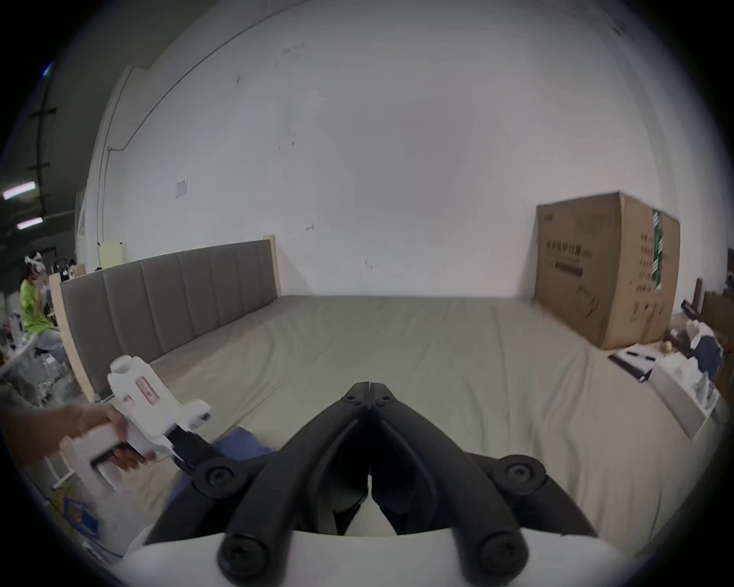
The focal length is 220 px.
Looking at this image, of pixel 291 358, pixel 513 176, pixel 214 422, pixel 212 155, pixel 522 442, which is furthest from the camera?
pixel 212 155

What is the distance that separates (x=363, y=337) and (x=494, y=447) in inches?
19.63

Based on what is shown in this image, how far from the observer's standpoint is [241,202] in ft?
4.107

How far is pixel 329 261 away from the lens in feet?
3.981

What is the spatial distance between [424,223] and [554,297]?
29.05 inches

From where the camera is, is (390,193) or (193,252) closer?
(193,252)

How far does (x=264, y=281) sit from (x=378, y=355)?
2.884 ft

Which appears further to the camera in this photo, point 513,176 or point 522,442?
point 513,176

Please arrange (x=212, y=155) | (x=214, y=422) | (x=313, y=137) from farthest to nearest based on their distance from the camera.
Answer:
(x=212, y=155), (x=313, y=137), (x=214, y=422)

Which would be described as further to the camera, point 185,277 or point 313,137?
point 313,137

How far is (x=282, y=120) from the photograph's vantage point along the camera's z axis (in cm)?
103.5

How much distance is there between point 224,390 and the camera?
0.417m

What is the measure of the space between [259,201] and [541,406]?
1.616m

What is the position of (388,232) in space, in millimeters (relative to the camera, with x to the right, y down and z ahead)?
(113, -317, 1090)

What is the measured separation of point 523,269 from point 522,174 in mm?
510

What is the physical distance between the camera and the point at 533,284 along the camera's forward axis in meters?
0.958

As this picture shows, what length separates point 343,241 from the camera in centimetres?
116.2

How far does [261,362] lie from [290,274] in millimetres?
831

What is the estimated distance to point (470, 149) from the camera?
86.3cm

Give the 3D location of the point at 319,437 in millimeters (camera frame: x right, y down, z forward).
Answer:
(-16, 49, 64)

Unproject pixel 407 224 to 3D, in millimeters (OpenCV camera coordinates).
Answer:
(206, -354, 1057)

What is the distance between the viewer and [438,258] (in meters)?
1.062

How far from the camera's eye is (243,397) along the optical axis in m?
0.402
